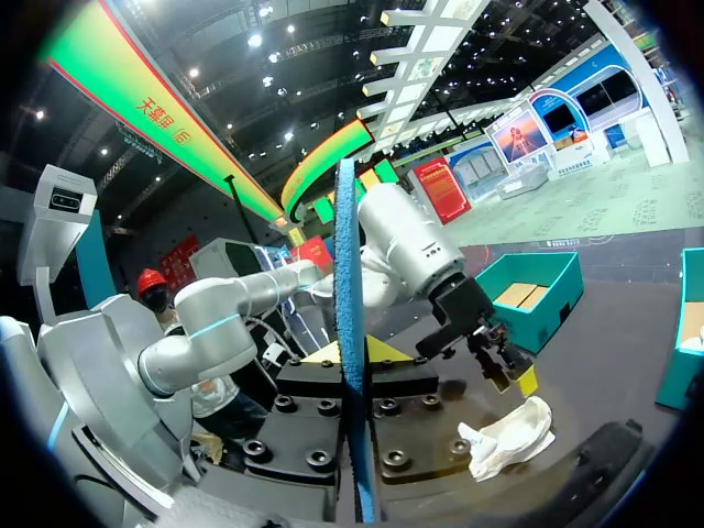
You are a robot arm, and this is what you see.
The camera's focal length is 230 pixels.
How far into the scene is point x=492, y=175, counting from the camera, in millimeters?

6662 millimeters

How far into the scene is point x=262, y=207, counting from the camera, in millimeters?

7843 millimeters

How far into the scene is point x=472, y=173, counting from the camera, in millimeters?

6965 millimeters

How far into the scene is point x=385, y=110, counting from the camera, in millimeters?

7143 millimeters

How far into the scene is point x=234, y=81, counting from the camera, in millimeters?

3940 millimeters

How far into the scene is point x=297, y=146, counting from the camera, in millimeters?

7499 millimeters

